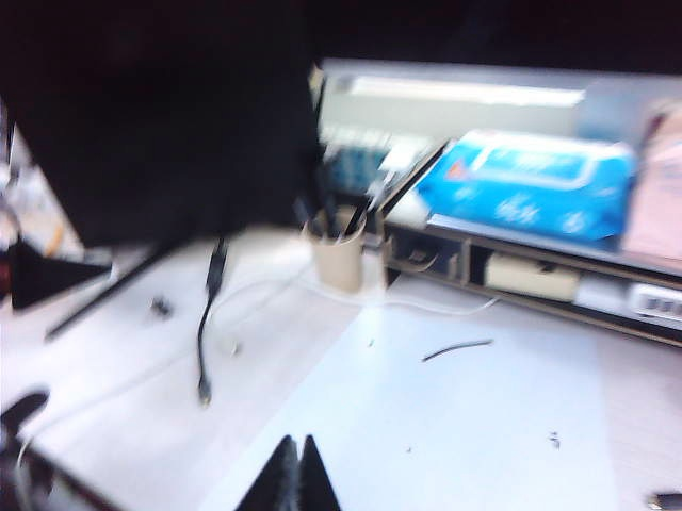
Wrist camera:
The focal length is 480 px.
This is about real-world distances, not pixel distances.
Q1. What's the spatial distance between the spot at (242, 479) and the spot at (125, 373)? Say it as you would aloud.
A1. Twenty-two centimetres.

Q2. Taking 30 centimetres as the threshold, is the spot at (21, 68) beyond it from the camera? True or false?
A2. True.

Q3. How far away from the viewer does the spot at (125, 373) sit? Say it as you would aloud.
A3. Fifty-seven centimetres.

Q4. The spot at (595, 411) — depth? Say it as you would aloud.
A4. Forty-five centimetres.

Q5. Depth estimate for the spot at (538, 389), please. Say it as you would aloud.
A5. Forty-eight centimetres.

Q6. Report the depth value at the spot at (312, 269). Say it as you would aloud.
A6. Sixty-eight centimetres.

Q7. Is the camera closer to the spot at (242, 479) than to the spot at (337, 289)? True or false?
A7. True.

